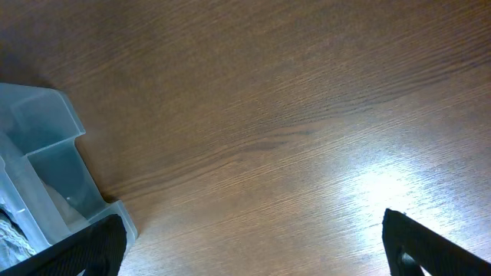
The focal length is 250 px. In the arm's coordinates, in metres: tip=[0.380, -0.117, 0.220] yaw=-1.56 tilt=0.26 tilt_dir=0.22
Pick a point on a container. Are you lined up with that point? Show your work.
Container: at (40, 202)
Where the gripper would land: (254, 133)
Offset right in the image ~ -0.195 m
Offset up in the image ~ -0.049 m
Image right, in the arm's axes = (cos(yaw), sin(yaw)) = (cos(-1.56), sin(-1.56)) = (0.011, -1.000)
Image up, in the arm's axes = (-sin(yaw), cos(yaw)) = (1.000, 0.011)
Move = offset right * image right + offset up * image up = -0.195 * (0.011, -1.000) + (-0.049) * (1.000, 0.011) = (-0.051, 0.194) m
Target = tip + move = (0.380, -0.117) + (-0.051, 0.194) = (0.329, 0.077) m
Distance to move = sqrt((-0.051)**2 + 0.194**2) = 0.201 m
Lined up (within 0.02 m)? 0.201 >= 0.02, so no
